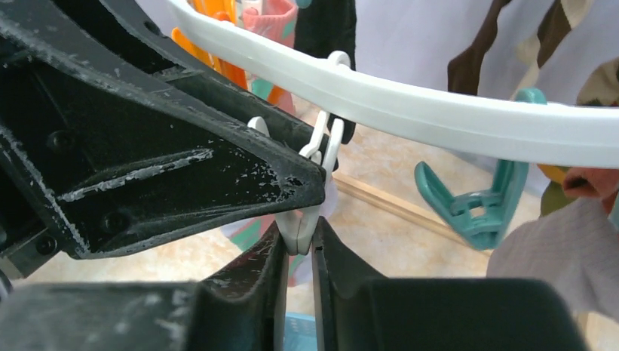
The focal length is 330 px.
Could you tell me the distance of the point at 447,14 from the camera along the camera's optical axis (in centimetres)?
53.4

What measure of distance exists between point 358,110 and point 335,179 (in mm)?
501

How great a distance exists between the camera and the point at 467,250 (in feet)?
1.716

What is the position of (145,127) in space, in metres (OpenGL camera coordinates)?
(-0.047, 0.014, -0.093)

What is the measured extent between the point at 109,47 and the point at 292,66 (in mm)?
65

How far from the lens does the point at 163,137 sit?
9.4 cm

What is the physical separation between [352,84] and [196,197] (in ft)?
0.194

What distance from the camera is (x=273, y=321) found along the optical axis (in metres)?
0.077

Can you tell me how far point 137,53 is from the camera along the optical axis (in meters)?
0.109

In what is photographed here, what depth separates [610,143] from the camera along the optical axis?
0.068m

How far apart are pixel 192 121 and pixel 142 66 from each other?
0.125 feet

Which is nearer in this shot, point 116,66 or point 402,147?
point 116,66

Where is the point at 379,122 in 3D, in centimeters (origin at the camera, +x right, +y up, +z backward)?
(1.9, 1.4, -8.7)

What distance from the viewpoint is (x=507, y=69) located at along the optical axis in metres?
0.511

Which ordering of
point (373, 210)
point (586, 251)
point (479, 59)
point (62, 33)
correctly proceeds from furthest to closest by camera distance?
point (373, 210) > point (479, 59) > point (586, 251) > point (62, 33)

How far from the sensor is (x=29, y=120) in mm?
89

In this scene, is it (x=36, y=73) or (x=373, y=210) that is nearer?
(x=36, y=73)

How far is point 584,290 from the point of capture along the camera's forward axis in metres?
0.198

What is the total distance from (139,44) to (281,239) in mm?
81

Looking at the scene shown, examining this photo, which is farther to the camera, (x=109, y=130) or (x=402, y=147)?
(x=402, y=147)

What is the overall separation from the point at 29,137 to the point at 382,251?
0.503 m

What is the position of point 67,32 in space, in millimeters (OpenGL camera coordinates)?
(-65, 38, -87)

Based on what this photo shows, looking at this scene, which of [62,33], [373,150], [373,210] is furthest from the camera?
[373,150]
